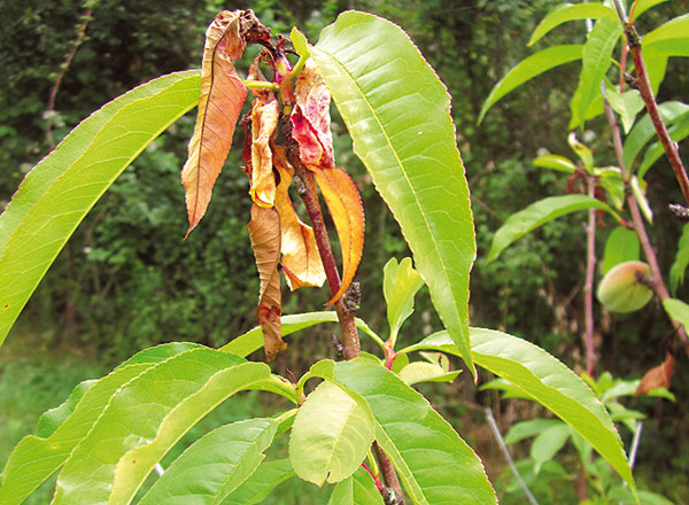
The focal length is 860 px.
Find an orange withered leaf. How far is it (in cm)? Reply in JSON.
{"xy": [214, 111], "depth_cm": 28.3}
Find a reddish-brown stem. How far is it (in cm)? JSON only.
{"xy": [590, 285], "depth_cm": 60.7}
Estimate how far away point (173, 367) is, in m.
0.280
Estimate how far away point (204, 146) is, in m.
0.284
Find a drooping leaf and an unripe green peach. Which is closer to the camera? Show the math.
Drooping leaf: at (407, 149), depth ≈ 27.0 cm
Unripe green peach: at (625, 287), depth ≈ 52.2 cm
Comparison: 27.0 < 52.2
Closer to the camera: drooping leaf
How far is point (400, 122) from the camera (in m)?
0.272
